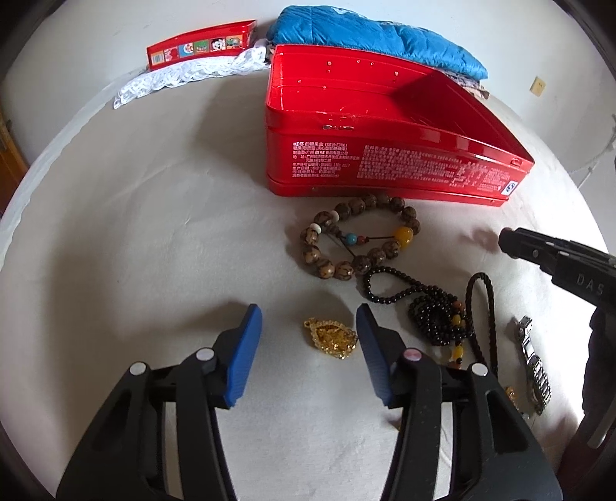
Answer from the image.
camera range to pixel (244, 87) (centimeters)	27
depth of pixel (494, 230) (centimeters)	17
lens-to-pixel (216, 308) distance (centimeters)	12
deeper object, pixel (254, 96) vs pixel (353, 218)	pixel (254, 96)
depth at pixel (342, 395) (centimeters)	11
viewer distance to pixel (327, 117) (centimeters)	11
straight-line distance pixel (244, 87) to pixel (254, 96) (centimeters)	5
